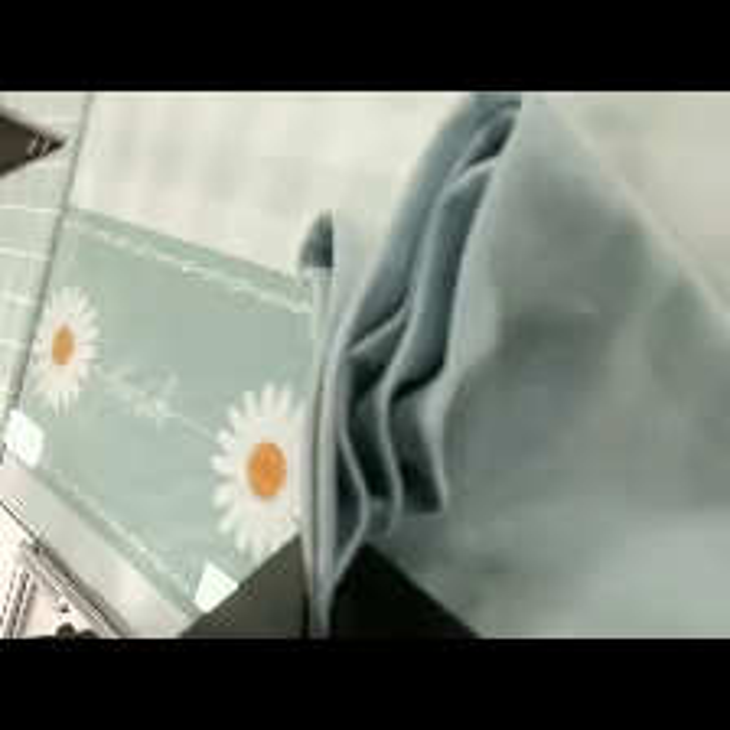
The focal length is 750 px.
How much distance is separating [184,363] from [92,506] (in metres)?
0.179

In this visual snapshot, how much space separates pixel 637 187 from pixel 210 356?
329mm

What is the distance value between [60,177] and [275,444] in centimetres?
43.2

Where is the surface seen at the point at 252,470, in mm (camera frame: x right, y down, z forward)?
(-46, 47, 536)

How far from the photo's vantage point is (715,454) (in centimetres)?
32.1

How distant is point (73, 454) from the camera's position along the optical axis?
2.338ft

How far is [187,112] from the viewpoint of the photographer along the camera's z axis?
2.042ft

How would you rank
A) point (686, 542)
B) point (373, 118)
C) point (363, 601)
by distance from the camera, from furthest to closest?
point (373, 118), point (686, 542), point (363, 601)

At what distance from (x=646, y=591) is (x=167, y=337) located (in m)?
0.420

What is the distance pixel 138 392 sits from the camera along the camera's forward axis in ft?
2.110

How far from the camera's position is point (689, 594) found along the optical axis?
0.323 m

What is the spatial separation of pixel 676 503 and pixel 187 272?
41.3 cm

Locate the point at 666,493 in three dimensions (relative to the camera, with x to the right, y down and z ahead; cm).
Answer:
(15.2, 3.8, 32.6)

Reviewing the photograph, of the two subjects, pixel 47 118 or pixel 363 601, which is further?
pixel 47 118

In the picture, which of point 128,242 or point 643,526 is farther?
point 128,242

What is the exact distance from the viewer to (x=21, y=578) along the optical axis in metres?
0.753

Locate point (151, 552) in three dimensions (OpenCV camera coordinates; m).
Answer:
(-0.136, 0.121, 0.614)

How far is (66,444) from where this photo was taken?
2.368ft

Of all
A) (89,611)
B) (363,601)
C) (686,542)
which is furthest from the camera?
(89,611)

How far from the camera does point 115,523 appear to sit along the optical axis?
2.144ft

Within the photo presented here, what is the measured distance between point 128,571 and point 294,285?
291mm

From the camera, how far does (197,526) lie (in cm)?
57.5

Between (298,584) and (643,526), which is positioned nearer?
(298,584)
